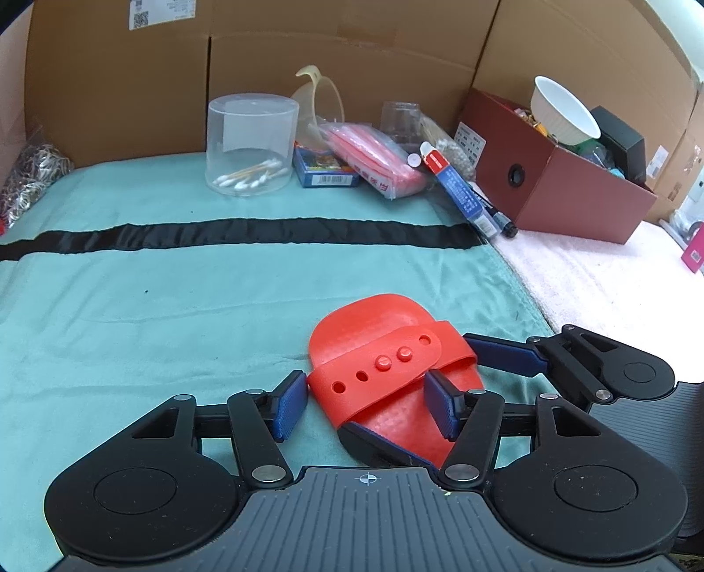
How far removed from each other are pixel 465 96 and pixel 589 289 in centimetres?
30.0

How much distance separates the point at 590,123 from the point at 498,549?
513 millimetres

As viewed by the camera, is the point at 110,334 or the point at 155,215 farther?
the point at 155,215

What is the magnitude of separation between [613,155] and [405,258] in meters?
0.380

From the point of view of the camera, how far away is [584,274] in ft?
0.987

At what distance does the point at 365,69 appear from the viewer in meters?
0.323

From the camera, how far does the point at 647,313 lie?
0.288 meters

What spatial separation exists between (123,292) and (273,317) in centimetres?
11.1

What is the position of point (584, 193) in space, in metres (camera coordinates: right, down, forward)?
(0.253, -0.121, 0.302)

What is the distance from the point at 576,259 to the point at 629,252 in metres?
0.204

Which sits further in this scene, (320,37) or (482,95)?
(482,95)

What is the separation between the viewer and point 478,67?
0.343m

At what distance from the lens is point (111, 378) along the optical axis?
13.9 centimetres

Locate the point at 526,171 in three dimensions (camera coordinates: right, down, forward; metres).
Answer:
(0.168, -0.132, 0.294)

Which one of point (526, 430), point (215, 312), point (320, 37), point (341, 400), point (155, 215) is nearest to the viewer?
point (526, 430)

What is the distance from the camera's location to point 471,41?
0.310m

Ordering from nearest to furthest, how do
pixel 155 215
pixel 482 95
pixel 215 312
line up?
1. pixel 215 312
2. pixel 155 215
3. pixel 482 95

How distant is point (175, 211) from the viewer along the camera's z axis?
0.250 metres

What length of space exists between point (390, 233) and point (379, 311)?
116 millimetres

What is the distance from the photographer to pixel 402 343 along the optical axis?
0.160 m

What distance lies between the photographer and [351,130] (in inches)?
12.05

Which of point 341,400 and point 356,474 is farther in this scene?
point 341,400

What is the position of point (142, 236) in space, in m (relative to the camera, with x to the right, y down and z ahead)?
(-0.181, -0.052, 0.220)
